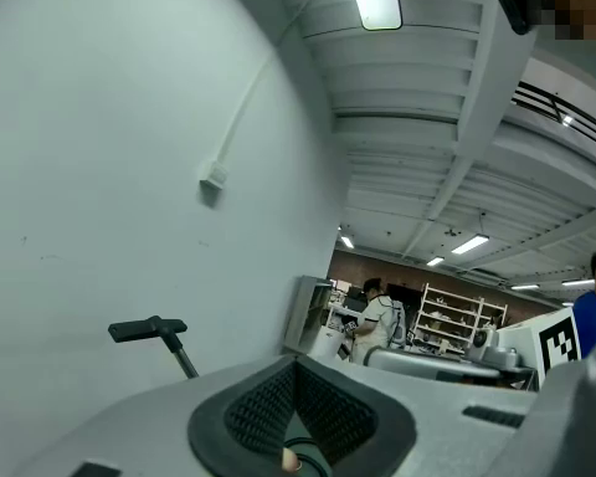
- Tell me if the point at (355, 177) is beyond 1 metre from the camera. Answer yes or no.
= yes
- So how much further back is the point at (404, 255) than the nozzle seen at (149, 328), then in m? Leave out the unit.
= 4.35
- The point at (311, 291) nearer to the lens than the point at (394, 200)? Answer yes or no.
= yes
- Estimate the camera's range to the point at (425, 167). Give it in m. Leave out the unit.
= 1.92
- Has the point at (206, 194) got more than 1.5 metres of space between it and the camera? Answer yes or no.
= no
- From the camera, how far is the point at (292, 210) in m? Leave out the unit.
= 1.30
